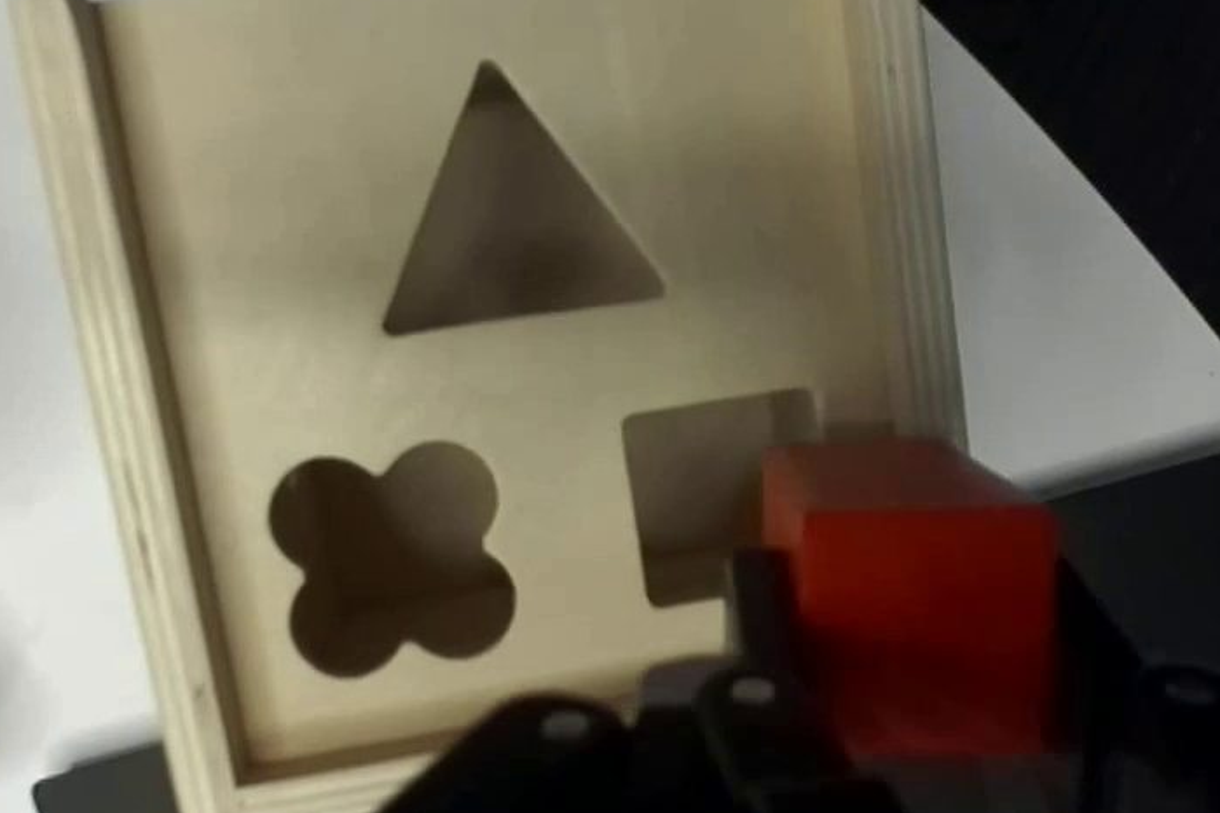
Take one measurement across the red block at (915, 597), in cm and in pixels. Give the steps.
True size ≈ 3.1 cm
Endpoints: (794, 600), (1058, 595)
Size in pixels = sqrt((1058 - 794)^2 + (600 - 595)^2) = 264 px
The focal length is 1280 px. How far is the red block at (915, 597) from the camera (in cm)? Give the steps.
Depth = focal length * true size / size in pixels = 1280 * 3.1 / 264 = 15.0 cm
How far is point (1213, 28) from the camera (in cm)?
120.0
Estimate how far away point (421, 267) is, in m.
0.213
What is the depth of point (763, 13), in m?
0.213
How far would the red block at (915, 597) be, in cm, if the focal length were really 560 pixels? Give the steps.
Depth = focal length * true size / size in pixels = 560 * 3.1 / 264 = 6.6 cm
